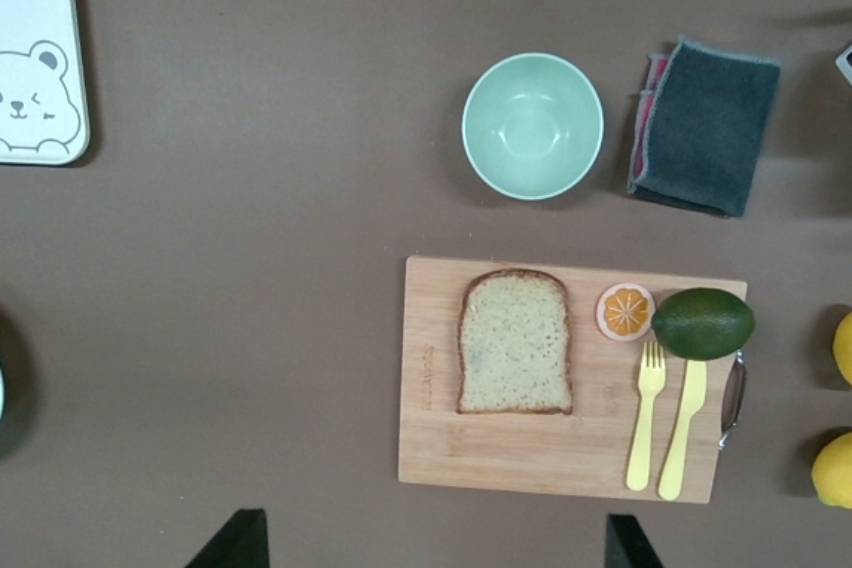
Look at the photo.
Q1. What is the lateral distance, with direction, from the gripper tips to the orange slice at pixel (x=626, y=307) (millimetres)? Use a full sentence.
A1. The arm's lateral step to align the jaws with the orange slice at pixel (x=626, y=307) is 156 millimeters to the right.

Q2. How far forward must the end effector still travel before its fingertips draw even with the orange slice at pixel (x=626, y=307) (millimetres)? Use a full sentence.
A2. Counting only the direction the gripper points, the orange slice at pixel (x=626, y=307) is ahead of the jaw tips by 392 millimeters.

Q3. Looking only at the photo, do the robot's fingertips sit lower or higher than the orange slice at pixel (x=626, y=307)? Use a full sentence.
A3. The robot's fingertips are lower in the photo.

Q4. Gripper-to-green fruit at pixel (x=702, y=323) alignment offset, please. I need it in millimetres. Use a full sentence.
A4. The gripper is lined up with the green fruit at pixel (x=702, y=323) once it moves 208 millimeters to the right and 16 millimeters up.

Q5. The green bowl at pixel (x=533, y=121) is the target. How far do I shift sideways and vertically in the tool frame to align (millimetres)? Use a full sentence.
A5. Aligning the claw with the green bowl at pixel (x=533, y=121) in the gripper's frame takes 63 millimeters to the right and 195 millimeters up.

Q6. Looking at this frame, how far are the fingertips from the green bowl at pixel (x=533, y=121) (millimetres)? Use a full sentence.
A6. The green bowl at pixel (x=533, y=121) is located 433 millimeters from the end effector's fingertips.

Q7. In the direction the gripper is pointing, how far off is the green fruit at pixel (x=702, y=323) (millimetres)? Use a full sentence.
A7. The axial distance from the jaws to the green fruit at pixel (x=702, y=323) is 337 millimeters.

